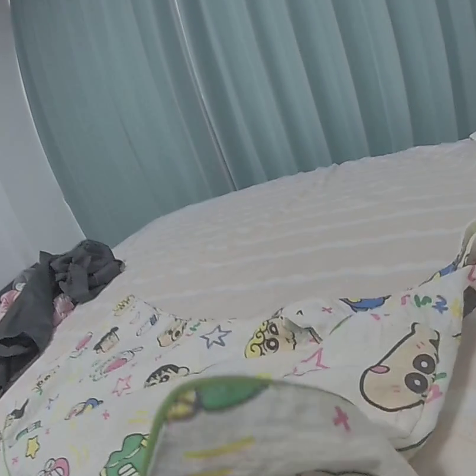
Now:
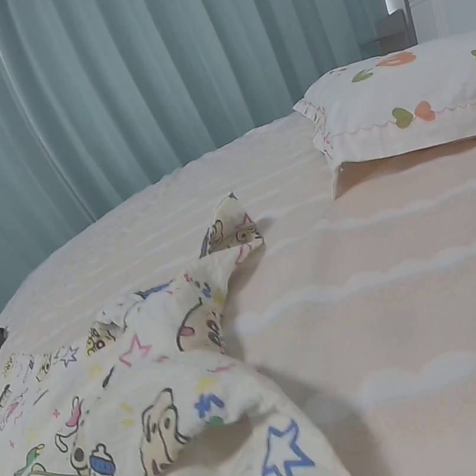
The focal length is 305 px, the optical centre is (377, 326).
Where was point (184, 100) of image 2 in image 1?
[350, 99]
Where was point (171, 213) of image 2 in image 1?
[343, 209]
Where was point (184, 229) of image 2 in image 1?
[370, 232]
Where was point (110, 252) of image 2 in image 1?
[263, 226]
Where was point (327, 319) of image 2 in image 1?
out of view
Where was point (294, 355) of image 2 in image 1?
out of view
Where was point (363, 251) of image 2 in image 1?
out of view
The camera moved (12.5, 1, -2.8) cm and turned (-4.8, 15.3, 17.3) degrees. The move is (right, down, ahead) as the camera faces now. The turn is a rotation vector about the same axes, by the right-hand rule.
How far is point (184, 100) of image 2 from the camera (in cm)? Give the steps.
Same point in image 1: (350, 99)
Lens distortion: too large to triangulate
Depth ≈ 97.2 cm
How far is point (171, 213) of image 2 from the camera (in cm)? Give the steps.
Same point in image 1: (343, 209)
Lens distortion: too large to triangulate
Depth ≈ 45.9 cm
